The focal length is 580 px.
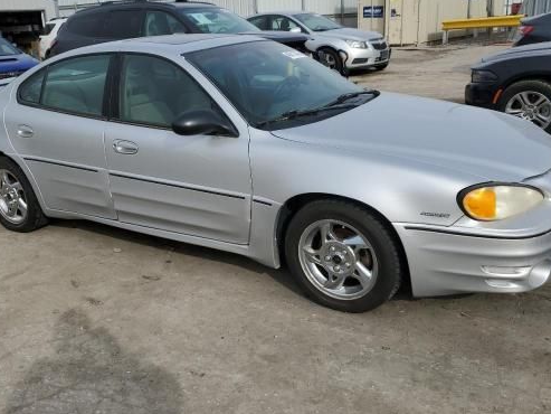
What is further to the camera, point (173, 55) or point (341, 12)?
point (341, 12)

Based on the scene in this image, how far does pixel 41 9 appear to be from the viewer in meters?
24.4

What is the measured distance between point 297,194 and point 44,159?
219cm

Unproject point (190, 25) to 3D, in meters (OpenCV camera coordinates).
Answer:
(-1.22, -2.62, 8.28)

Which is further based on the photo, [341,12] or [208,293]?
[341,12]

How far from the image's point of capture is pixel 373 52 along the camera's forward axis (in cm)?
1401

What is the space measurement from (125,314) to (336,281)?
129cm

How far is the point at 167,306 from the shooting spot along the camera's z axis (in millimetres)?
3605

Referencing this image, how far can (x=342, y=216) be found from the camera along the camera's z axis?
3.18 meters

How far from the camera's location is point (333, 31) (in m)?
14.2

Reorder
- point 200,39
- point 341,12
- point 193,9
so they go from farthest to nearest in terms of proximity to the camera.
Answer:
point 341,12 > point 193,9 > point 200,39

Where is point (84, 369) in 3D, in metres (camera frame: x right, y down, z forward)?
(-0.99, 0.84, 3.00)

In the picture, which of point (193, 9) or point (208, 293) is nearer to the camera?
point (208, 293)

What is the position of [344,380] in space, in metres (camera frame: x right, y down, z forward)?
(0.33, 0.84, 2.85)

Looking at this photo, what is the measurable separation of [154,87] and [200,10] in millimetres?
5405

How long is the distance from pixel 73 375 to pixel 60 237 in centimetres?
202

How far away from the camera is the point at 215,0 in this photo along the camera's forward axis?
87.3ft

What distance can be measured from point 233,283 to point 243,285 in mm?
76

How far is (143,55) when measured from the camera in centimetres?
396

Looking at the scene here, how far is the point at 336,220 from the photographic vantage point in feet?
10.6

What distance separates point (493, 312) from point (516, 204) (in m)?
0.76

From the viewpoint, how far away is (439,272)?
3064 millimetres

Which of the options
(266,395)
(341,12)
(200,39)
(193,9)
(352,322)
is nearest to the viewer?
(266,395)
